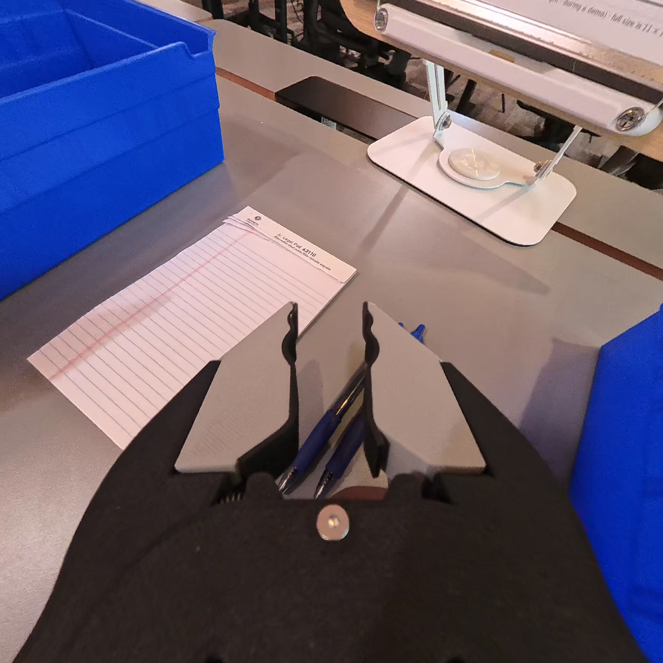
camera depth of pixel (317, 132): 36.1cm
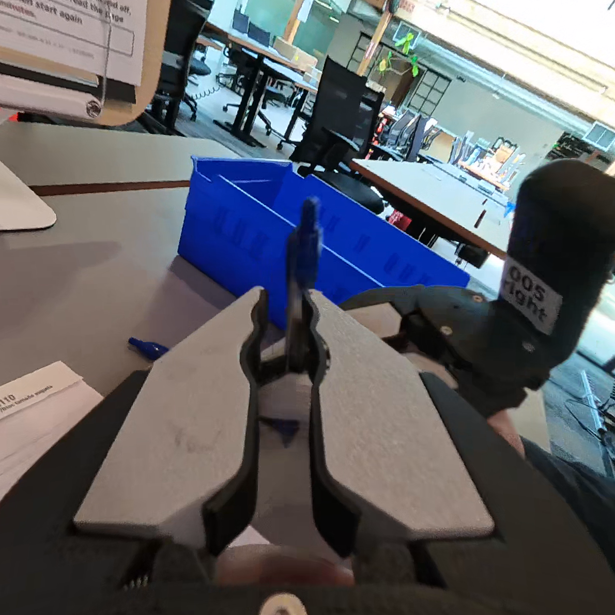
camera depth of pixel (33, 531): 5.9cm
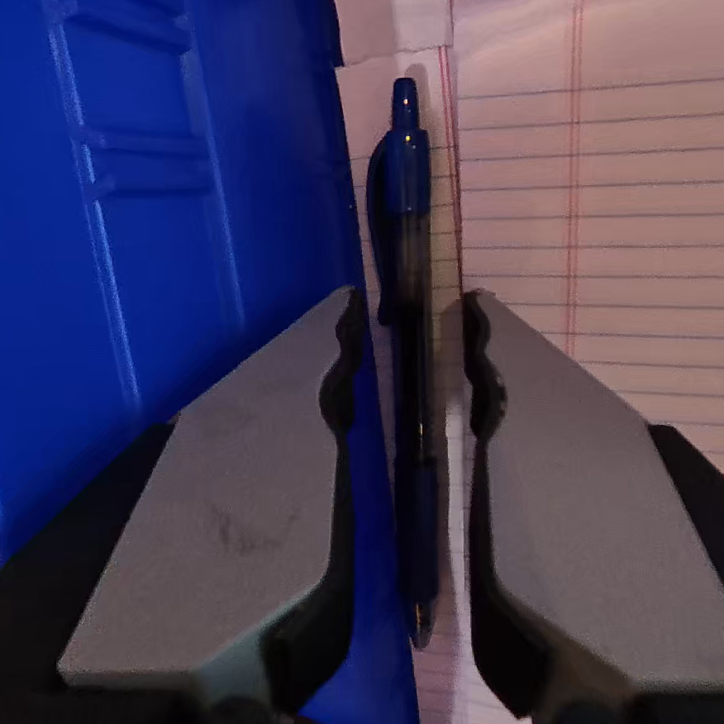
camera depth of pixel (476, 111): 14.6cm
